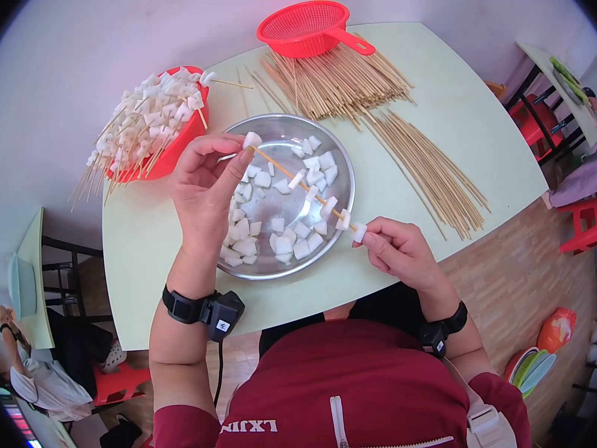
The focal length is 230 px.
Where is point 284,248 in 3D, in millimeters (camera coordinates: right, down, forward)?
(-19, 32, 309)

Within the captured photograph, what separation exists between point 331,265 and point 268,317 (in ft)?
0.375

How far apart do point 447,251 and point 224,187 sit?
1.032 feet

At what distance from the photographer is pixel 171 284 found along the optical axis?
228mm

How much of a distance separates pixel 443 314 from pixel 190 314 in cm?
32.5

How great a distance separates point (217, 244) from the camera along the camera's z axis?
8.85 inches

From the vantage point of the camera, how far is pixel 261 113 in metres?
0.386

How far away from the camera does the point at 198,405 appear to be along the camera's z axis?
0.191 meters

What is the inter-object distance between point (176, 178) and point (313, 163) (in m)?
0.207

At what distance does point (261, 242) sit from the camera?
0.339m

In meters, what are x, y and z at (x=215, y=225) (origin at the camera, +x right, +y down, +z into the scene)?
(-0.078, 0.002, 0.208)

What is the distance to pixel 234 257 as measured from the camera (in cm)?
30.5

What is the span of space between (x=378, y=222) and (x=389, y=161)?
14.0cm

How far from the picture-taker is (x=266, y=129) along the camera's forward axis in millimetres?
345

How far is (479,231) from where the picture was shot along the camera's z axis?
0.288 meters

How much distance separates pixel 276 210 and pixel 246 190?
0.057 meters

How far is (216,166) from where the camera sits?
0.241 meters

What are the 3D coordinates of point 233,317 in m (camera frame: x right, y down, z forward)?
(-0.074, 0.107, 0.240)
